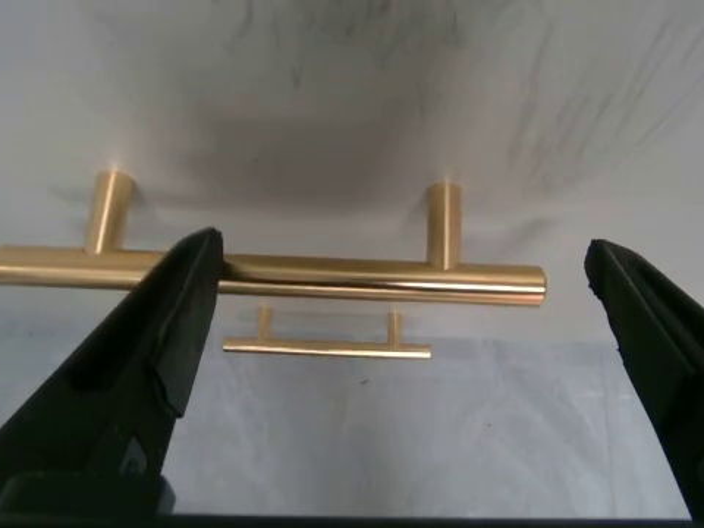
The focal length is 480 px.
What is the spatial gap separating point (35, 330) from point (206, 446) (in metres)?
0.219

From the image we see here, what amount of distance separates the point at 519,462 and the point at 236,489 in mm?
278

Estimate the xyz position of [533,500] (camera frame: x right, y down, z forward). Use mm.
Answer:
(177, 231, 460)

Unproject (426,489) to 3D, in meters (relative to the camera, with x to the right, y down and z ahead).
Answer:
(0.072, 0.218, 0.462)

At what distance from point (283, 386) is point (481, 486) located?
218 mm

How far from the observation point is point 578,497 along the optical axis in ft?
1.517

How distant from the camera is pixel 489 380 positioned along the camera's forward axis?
0.490 metres

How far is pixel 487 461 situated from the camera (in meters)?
0.468

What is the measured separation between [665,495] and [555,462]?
11.5 cm

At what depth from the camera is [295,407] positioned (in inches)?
19.20

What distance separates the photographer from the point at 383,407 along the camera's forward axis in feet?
1.594

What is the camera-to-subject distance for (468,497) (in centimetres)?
45.9

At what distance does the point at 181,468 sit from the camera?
47.3cm

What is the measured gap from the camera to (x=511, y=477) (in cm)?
46.5

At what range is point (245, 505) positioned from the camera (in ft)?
1.516

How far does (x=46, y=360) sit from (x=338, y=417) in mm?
306

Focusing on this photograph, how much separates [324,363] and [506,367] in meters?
0.189

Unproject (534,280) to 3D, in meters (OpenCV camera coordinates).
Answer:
(0.052, 0.005, 0.136)
